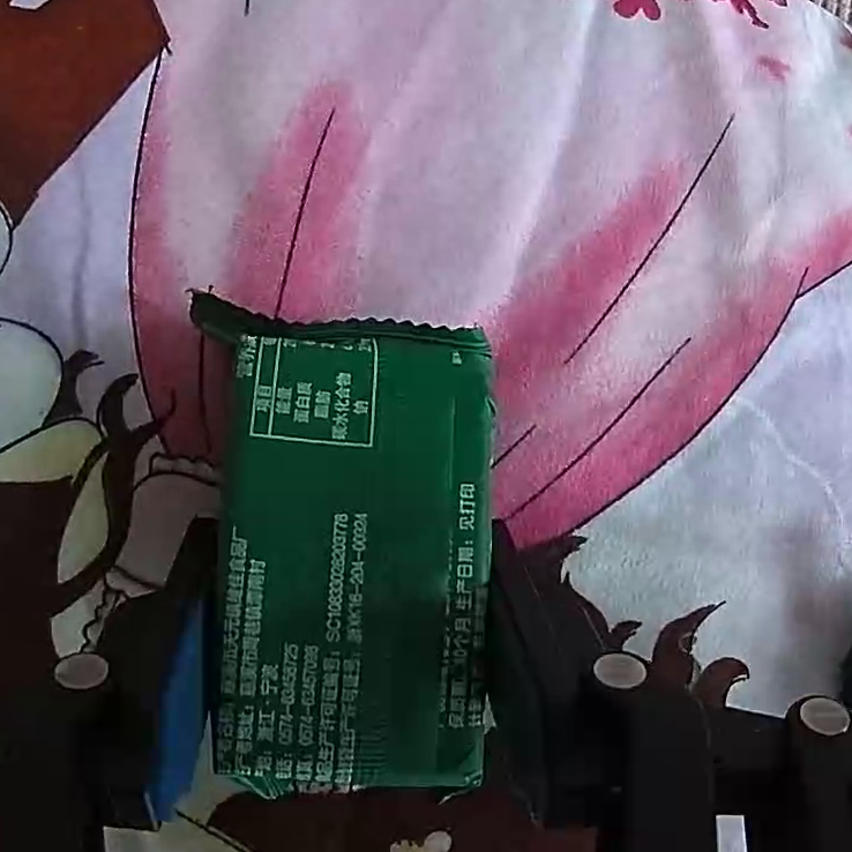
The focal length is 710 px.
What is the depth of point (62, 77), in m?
0.137
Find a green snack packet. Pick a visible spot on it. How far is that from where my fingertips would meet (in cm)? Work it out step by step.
Where the fingertips would meet: pixel (340, 543), depth: about 13.1 cm
Green snack packet: pixel (353, 573), depth: about 9.7 cm
Ahead = object depth - fingertip depth = 9.7 - 13.1 = -3.4 cm
Right of the fingertips: about 0.2 cm
Down from the fingertips: about -0.5 cm
Distance = sqrt(ahead^2 + right^2 + down^2) = sqrt((-3.4)^2 + 0.2^2 + (-0.5)^2) = 3.4 cm
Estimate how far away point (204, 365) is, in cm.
12.4
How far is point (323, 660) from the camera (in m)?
0.093
